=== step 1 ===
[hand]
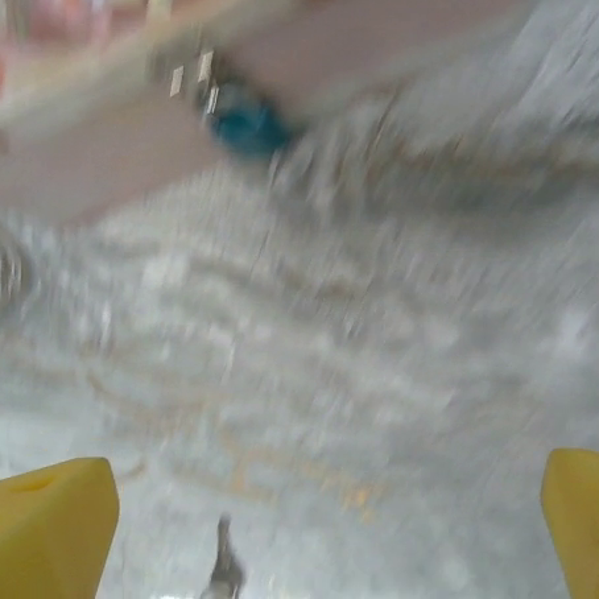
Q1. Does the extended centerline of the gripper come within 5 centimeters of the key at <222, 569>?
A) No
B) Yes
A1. A)

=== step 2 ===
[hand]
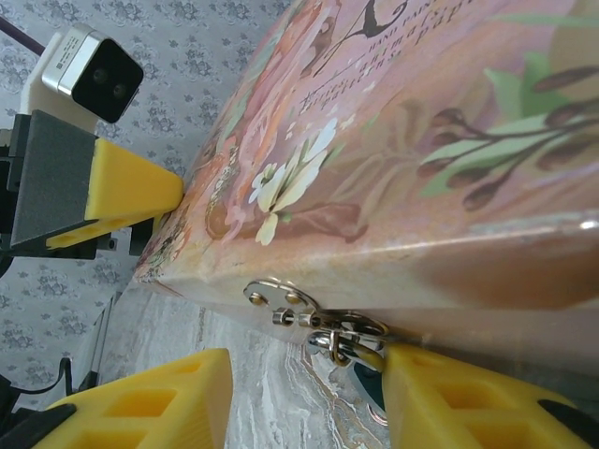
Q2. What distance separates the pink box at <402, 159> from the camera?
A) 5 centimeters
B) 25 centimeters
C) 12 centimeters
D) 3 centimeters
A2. A)

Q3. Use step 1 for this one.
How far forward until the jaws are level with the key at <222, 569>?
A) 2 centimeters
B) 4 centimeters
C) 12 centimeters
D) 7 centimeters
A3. D)

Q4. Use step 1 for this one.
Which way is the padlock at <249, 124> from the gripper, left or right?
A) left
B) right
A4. A)

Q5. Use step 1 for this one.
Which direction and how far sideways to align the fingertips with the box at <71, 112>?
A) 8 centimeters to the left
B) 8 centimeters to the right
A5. A)

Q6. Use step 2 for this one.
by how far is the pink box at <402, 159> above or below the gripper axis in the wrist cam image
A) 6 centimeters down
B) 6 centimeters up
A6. B)

